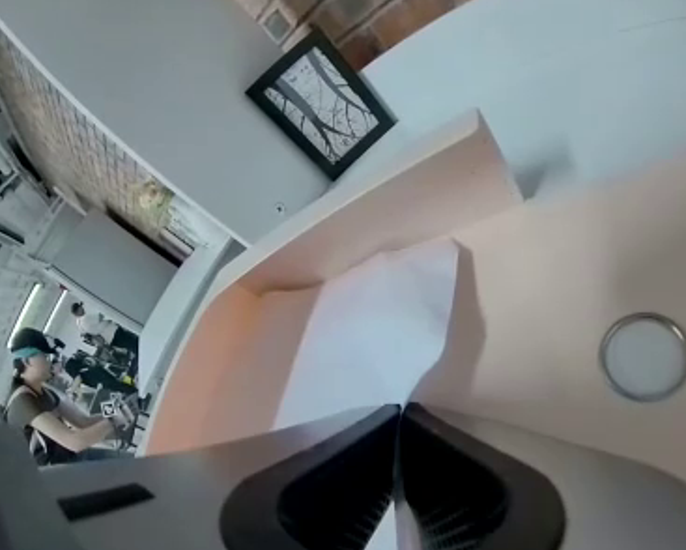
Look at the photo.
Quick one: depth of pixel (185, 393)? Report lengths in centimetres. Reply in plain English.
Close to 16.2 centimetres.
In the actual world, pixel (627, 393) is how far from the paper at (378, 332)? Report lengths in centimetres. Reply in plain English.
Close to 10.7 centimetres.
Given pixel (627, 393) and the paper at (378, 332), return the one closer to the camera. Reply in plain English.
That's pixel (627, 393).
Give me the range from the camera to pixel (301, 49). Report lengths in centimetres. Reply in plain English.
Looks like 27.9 centimetres.
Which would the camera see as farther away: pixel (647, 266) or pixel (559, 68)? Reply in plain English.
Pixel (559, 68) is deeper.
